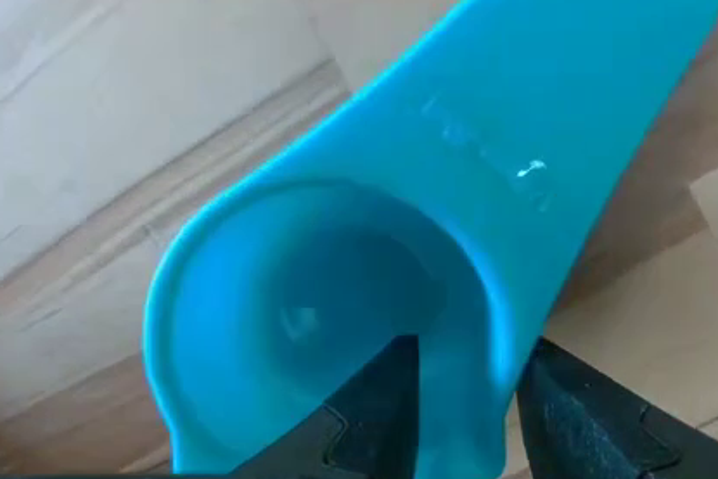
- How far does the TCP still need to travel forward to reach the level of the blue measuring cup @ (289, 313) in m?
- Ignoring sideways offset, the blue measuring cup @ (289, 313) is ahead of the fingertips along the gripper's pointing direction by 0.006 m.
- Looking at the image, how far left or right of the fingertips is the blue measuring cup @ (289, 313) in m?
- The left/right gap between the gripper fingers and the blue measuring cup @ (289, 313) measures 0.037 m left.
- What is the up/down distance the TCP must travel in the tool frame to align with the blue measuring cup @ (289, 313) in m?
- In the gripper frame, the vertical correction needed to align with the blue measuring cup @ (289, 313) is 0.008 m up.
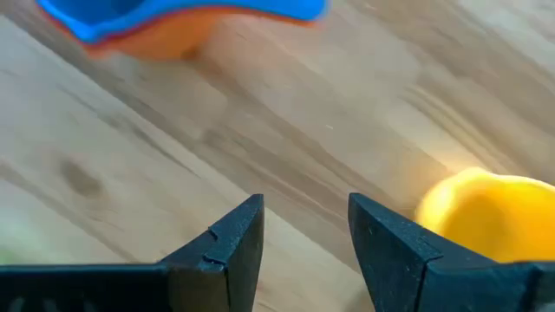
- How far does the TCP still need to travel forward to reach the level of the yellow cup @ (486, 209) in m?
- Ignoring sideways offset, the yellow cup @ (486, 209) is ahead of the fingertips along the gripper's pointing direction by 0.051 m.
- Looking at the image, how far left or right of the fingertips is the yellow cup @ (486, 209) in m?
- The left/right gap between the gripper fingers and the yellow cup @ (486, 209) measures 0.113 m right.
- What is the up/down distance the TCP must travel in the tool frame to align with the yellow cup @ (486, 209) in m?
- In the gripper frame, the vertical correction needed to align with the yellow cup @ (486, 209) is 0.033 m down.
